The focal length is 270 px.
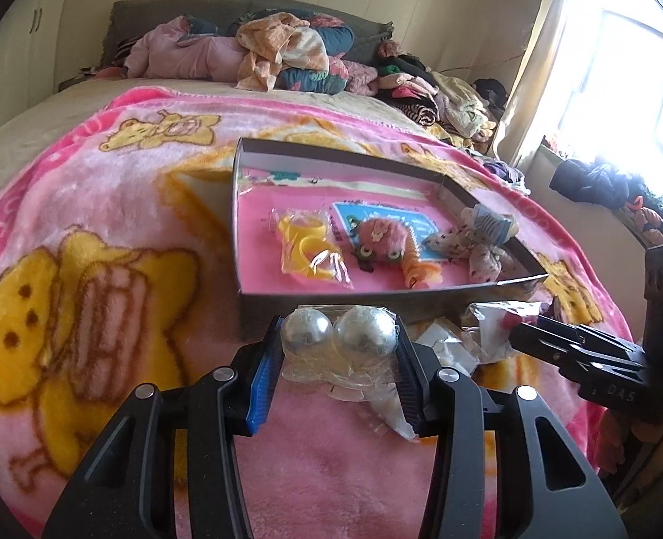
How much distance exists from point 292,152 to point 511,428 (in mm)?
316

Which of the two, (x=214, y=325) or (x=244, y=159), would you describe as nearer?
(x=214, y=325)

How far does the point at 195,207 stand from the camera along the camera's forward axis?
0.21 meters

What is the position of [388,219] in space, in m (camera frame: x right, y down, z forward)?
(0.044, -0.039, 0.208)

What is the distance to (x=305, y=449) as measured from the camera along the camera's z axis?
0.360 feet

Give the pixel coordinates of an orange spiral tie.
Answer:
[412, 263]

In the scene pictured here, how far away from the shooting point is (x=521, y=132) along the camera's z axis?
1.35 metres

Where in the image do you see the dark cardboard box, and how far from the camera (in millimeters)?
(312, 300), 128 millimeters

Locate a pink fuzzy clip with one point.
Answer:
(379, 237)

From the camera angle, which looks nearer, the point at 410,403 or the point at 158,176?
the point at 410,403

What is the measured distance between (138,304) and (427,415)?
148mm

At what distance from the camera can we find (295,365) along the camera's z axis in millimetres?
96

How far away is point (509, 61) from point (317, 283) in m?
2.41

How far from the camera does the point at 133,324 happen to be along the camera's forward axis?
0.377 ft

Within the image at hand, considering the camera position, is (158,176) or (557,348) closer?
(557,348)

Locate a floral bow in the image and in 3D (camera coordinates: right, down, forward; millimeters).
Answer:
(468, 246), at (139, -23, 252)

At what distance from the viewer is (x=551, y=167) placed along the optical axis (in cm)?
130.6

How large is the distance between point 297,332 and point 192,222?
0.16 metres

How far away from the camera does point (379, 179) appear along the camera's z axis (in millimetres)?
347

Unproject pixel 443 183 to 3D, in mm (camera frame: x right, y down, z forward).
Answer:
(171, -131, 378)

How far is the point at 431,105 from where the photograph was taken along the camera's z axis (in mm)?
1396
